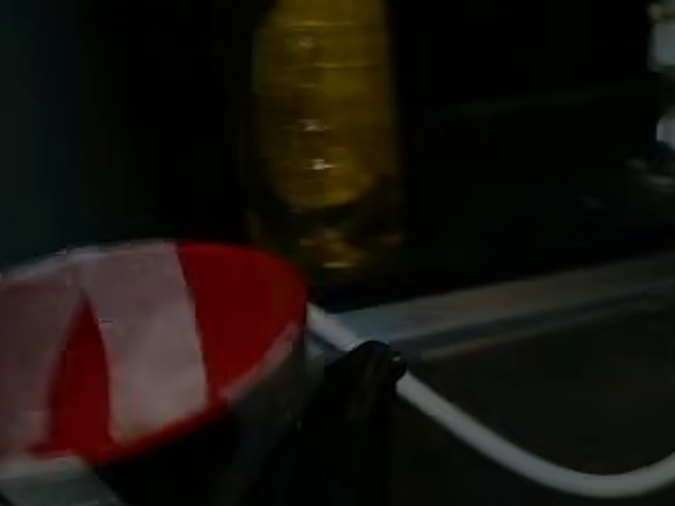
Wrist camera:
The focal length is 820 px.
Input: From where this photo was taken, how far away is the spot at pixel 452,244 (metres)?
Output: 0.451m.
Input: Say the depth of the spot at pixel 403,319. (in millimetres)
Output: 423mm.
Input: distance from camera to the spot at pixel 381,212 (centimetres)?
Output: 44.7cm.
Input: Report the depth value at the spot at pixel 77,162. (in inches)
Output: 14.7in.
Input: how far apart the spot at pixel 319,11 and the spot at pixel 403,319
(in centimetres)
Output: 15.9cm.
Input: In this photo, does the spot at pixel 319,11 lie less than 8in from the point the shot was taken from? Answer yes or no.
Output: No.
